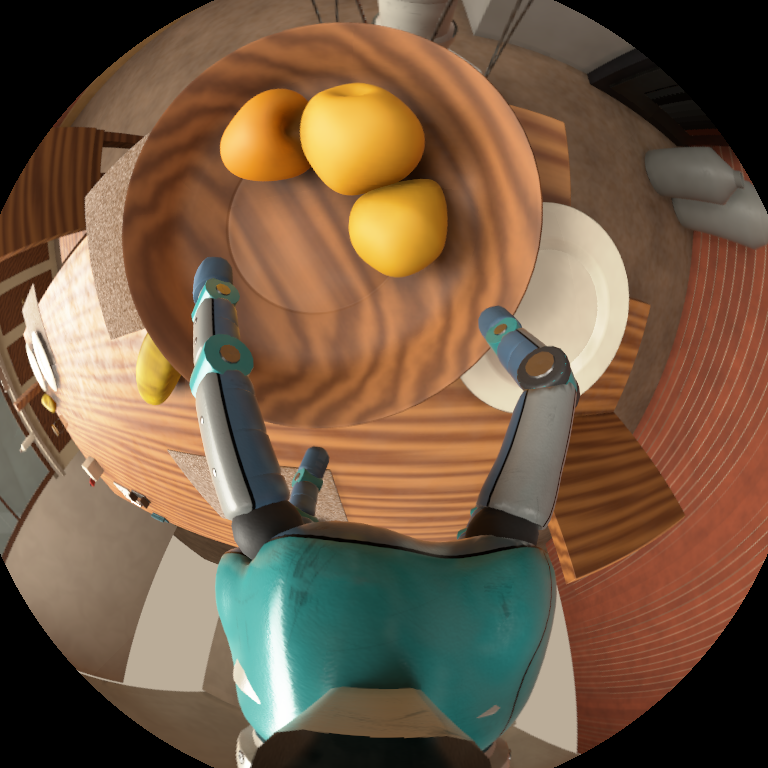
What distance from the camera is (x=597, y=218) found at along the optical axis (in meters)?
0.67

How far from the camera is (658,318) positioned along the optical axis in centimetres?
84.8

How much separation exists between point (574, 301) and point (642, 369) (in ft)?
5.54

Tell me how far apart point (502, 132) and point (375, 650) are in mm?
238

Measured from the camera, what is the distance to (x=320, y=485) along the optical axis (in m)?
0.13

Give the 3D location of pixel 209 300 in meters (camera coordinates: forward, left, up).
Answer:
(0.060, 0.052, 0.025)

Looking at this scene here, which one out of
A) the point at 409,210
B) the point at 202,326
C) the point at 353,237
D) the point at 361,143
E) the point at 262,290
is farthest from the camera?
the point at 262,290

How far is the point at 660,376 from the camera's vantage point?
105.1 cm

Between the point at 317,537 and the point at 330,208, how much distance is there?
250mm

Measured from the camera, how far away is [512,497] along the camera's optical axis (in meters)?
0.04

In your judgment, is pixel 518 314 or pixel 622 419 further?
pixel 622 419

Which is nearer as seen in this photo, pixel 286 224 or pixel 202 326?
pixel 202 326

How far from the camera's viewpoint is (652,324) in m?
0.88

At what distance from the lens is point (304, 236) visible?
0.21 m

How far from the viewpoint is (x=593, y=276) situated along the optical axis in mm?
205

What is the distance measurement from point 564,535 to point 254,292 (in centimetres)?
64.7

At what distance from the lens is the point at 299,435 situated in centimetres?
36.0

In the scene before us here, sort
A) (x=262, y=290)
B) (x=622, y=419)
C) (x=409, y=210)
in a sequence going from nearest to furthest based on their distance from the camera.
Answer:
(x=409, y=210) < (x=262, y=290) < (x=622, y=419)

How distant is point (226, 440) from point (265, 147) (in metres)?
0.20

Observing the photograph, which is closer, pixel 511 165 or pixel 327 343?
pixel 511 165

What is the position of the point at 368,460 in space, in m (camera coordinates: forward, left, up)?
(0.382, 0.024, -0.119)

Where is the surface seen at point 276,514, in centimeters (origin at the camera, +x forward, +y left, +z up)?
(4.1, 2.1, -2.5)
